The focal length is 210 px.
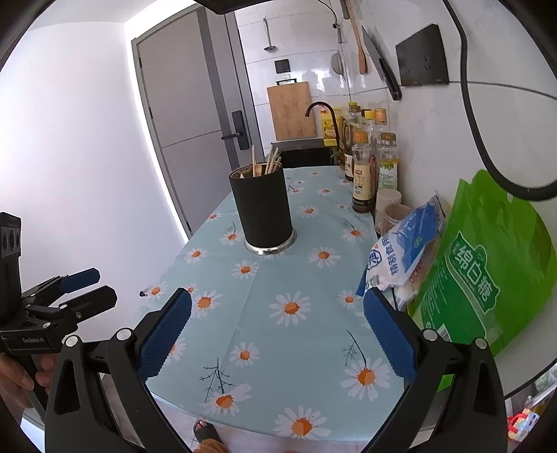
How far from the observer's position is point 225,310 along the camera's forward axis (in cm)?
33.6

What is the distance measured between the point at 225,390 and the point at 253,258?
0.272 m

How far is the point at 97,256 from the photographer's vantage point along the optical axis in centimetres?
107.9

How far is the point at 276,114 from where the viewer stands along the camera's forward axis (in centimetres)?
119.3

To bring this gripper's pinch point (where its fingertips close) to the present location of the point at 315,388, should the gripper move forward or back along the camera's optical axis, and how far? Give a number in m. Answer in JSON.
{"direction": "forward", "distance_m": 0.076}

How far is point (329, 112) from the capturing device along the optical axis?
1093mm

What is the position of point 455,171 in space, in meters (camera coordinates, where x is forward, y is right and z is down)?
(0.196, 0.232, -0.078)

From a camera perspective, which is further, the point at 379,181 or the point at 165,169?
the point at 165,169

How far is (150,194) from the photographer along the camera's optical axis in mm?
1571

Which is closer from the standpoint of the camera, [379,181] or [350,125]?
[379,181]

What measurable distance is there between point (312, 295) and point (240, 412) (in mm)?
212

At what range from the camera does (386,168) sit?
1.293ft

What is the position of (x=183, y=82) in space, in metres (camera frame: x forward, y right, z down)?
(1.170, -0.676, -1.080)

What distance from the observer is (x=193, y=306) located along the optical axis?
35.0cm

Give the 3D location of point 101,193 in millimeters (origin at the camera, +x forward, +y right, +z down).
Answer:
(1100, -1213, -262)

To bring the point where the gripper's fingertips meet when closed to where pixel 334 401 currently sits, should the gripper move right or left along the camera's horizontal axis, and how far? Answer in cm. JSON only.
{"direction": "right", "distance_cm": 6.8}

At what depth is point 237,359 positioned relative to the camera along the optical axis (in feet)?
0.842

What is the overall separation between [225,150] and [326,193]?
3.495 feet

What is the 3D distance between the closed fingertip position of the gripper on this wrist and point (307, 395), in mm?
178

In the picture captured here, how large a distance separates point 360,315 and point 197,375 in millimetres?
252

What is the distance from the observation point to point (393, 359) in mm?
68

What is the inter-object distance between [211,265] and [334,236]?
27.4 centimetres

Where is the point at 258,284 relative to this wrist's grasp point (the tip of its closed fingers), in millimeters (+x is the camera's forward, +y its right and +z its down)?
(245, -32, 59)

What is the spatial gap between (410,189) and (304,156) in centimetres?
95.5

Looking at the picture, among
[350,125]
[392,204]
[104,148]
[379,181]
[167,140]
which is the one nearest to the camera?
[392,204]

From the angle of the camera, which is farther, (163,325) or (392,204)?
(392,204)

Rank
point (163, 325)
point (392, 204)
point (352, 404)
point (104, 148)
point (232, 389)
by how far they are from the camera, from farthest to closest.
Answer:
point (104, 148) > point (392, 204) > point (232, 389) > point (352, 404) > point (163, 325)
